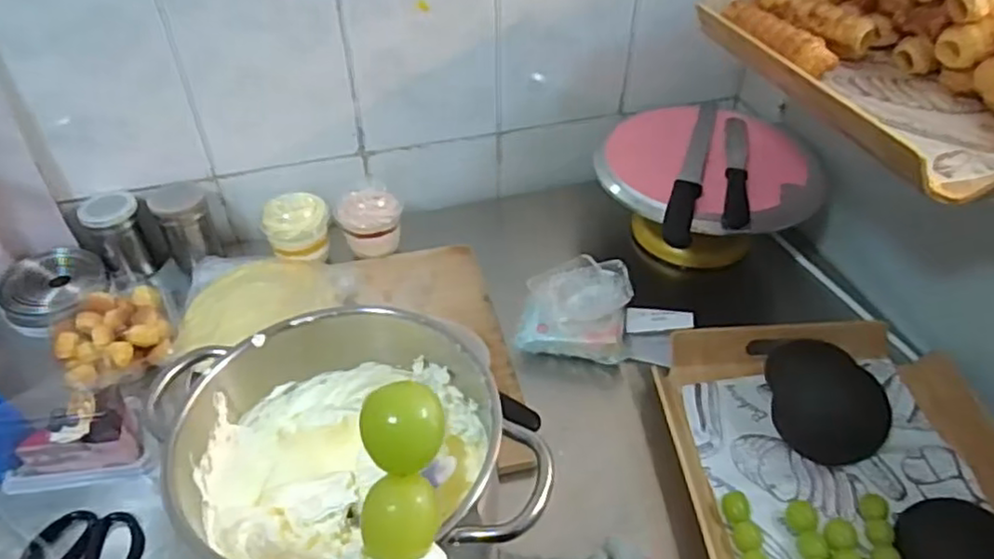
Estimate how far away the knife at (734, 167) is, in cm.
87.6
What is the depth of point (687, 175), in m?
0.861
